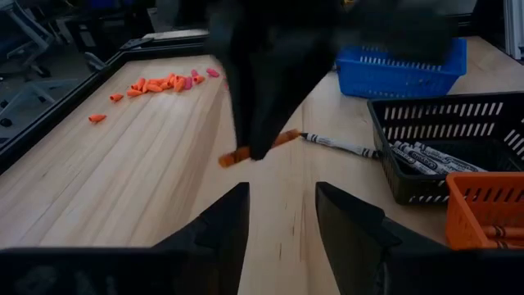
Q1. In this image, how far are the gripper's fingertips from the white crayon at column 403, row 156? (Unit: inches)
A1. 8.0 in in a straight line.

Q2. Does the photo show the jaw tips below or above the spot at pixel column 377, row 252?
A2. In the photo, the jaw tips are above the spot at pixel column 377, row 252.

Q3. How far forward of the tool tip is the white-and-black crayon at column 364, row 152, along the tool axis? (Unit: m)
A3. Close to 0.180 m.

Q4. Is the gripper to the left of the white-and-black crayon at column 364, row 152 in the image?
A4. yep

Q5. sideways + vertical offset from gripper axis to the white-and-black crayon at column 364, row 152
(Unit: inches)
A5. It's 4.0 in to the right and 1.9 in down in the gripper's frame.

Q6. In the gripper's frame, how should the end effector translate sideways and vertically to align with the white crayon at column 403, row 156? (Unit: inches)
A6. Aligning the claw with the white crayon at column 403, row 156 in the end effector's frame takes 5.1 in to the right and 1.6 in down.

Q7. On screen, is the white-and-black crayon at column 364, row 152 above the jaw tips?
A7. Yep.

